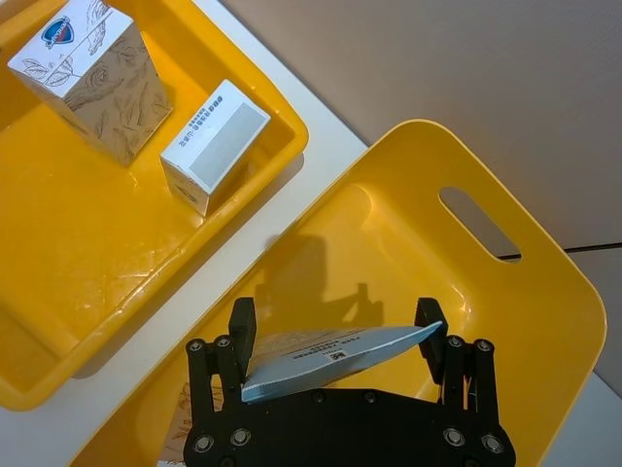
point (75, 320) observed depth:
0.28 metres
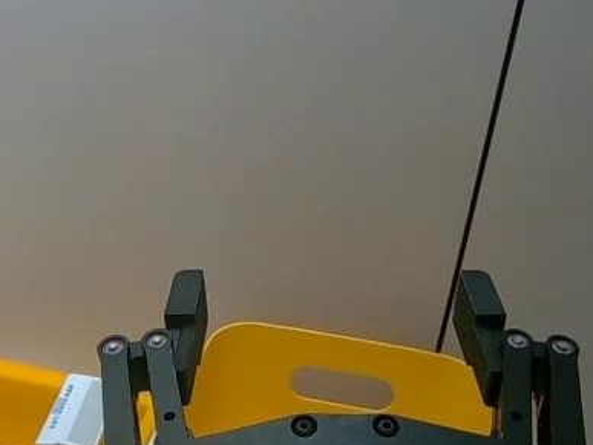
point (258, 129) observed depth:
0.42 metres
